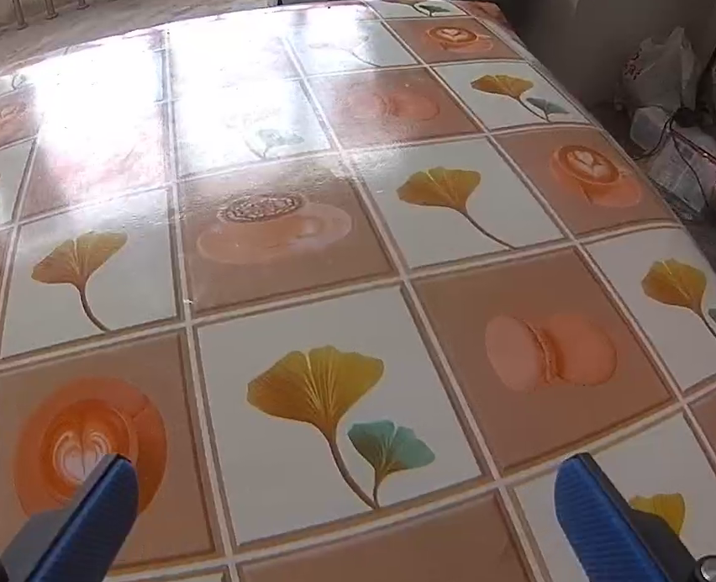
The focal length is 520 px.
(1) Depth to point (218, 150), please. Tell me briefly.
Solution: 29.3 cm.
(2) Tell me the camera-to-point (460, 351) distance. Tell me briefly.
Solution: 21.0 cm.
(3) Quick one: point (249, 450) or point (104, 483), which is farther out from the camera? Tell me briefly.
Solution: Farther: point (249, 450)
